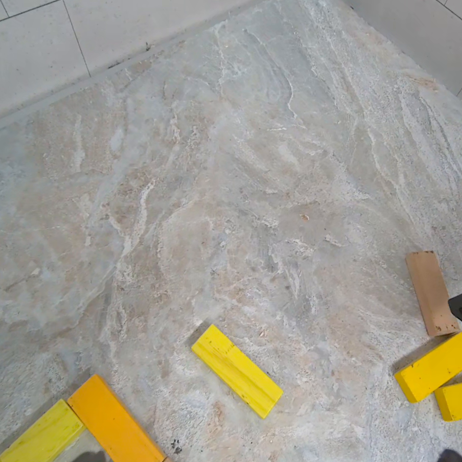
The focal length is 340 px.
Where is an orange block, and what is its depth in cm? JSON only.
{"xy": [94, 402], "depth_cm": 28.1}
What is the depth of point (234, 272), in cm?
35.7
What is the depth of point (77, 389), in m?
0.295
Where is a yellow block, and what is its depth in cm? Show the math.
Position in the image: (217, 351)
Opposite edges: (201, 336), (273, 405)
Apparent size = sqrt((273 - 201)**2 + (405 - 336)**2) = 100 px
Actual size ~ 8.6 cm
Distance = focal length * actual size / apparent size = 340 * 8.6 / 100 = 29.2 cm
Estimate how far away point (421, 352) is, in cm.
36.0
